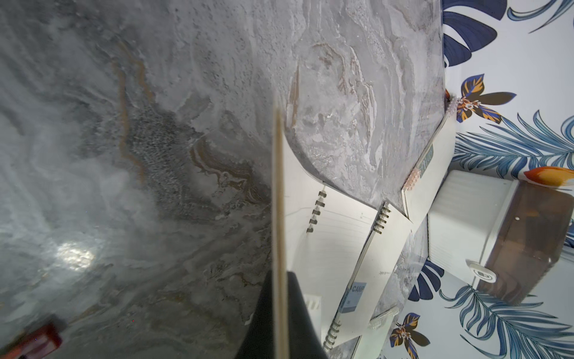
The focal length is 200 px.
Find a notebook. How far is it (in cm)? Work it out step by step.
Pixel: (423, 182)
Opposite edges: (407, 217), (455, 112)
Span in the image = √((455 − 407)² + (217 − 112)²) = 115 px
Actual span ≈ 27.0 cm
Depth = focal length × actual span / span in the image = 200 × 27.0 / 115 = 47.0 cm
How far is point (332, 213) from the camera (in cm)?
25.9
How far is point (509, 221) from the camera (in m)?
0.448
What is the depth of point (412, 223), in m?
0.478
